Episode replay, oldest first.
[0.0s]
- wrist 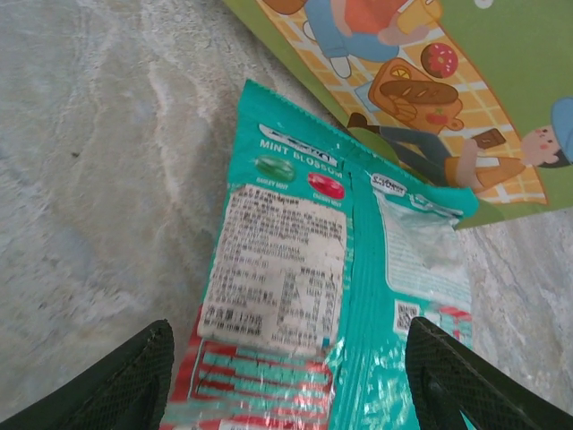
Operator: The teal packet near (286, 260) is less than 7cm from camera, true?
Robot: No
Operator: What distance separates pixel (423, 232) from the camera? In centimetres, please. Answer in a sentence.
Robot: From the viewpoint of this photo, pixel (423, 232) is 16.4cm away.
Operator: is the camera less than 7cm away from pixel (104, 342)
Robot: No
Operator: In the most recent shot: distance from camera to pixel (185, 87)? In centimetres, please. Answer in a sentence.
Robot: Pixel (185, 87) has a depth from the camera of 16.5cm.
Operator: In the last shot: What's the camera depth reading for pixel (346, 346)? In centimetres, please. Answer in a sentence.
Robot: Along the camera's viewing axis, pixel (346, 346) is 12.7cm out.
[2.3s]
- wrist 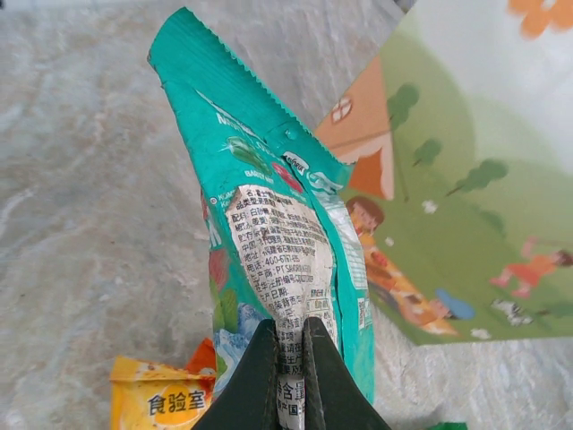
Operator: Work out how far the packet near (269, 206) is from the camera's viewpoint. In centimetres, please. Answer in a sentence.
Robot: The packet near (269, 206) lies at roughly 9.0cm from the camera.
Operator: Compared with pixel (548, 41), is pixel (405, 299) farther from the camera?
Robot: Yes
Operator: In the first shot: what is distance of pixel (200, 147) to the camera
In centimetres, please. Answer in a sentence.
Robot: From where the picture was taken, pixel (200, 147) is about 16.1cm away.
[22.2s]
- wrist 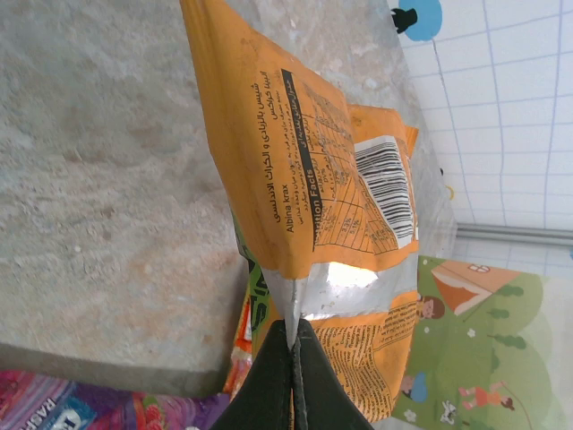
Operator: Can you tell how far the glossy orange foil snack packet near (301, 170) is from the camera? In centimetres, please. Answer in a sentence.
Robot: Along the camera's viewing axis, the glossy orange foil snack packet near (301, 170) is 9.0cm out.
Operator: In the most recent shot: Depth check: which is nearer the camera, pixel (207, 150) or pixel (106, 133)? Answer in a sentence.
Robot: For pixel (207, 150) versus pixel (106, 133), closer to the camera is pixel (106, 133).
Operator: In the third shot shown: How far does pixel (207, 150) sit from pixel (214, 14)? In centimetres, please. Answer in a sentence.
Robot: As the crow flies, pixel (214, 14) to pixel (207, 150) is 17.0cm.
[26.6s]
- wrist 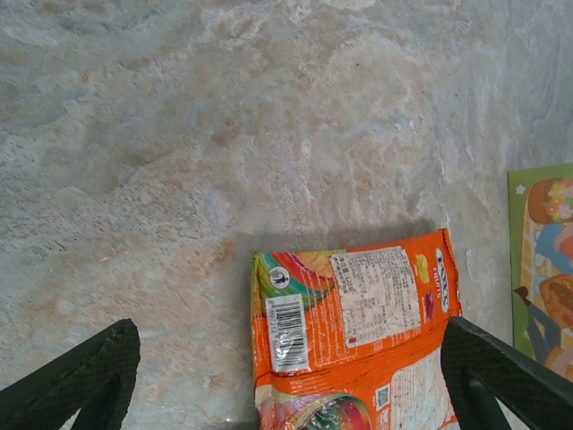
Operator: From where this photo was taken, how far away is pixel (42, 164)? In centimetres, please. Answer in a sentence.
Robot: The camera depth at pixel (42, 164) is 14.1cm.
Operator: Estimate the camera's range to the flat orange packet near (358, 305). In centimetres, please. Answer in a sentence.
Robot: From the lens, the flat orange packet near (358, 305) is about 18.5cm away.
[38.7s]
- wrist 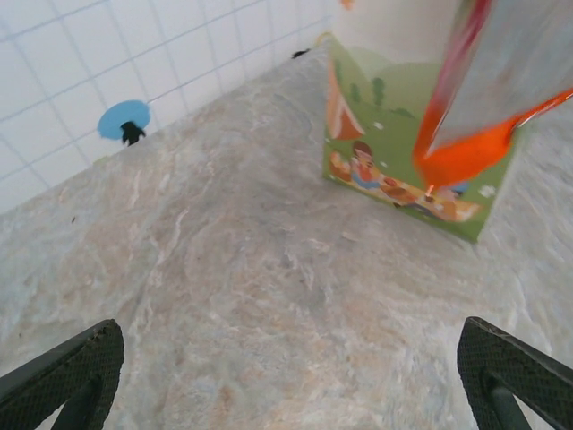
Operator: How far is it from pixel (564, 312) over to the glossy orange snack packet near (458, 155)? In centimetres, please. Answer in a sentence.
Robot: The estimated distance from the glossy orange snack packet near (458, 155) to pixel (564, 312) is 18.5cm.
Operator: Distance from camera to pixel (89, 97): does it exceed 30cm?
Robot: Yes
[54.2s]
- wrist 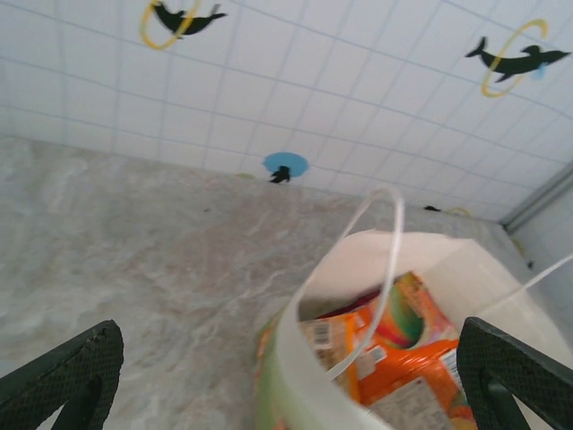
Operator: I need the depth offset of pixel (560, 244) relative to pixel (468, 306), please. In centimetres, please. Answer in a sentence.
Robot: From the camera, pixel (560, 244) is more distant than pixel (468, 306) by 46.4cm.
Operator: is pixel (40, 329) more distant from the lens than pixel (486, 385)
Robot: Yes
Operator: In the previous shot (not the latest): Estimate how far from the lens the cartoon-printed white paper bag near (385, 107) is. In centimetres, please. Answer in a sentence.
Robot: The z-distance from the camera to the cartoon-printed white paper bag near (385, 107) is 32.4cm.
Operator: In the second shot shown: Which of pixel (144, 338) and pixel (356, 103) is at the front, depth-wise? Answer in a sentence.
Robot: The nearer to the camera, of pixel (144, 338) and pixel (356, 103), is pixel (356, 103).
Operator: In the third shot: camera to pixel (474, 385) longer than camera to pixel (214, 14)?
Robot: Yes
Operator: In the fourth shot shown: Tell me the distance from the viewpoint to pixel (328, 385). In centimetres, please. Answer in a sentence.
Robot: Pixel (328, 385) has a depth from the camera of 17.3cm.
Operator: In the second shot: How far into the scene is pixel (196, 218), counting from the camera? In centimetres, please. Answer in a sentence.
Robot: Seen from the camera, pixel (196, 218) lies at a depth of 31.4cm.
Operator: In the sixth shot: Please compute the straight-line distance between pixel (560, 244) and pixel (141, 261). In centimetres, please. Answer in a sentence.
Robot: As the crow flies, pixel (560, 244) to pixel (141, 261) is 89.2cm.
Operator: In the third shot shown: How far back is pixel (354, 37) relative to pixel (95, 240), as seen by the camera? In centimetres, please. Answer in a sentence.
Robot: The distance from the camera to pixel (354, 37) exceeds that to pixel (95, 240) by 21.9cm.
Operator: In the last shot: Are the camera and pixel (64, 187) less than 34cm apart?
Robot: No
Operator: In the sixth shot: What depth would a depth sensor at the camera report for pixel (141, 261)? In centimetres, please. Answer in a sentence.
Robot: In camera coordinates, pixel (141, 261) has a depth of 47.8cm.
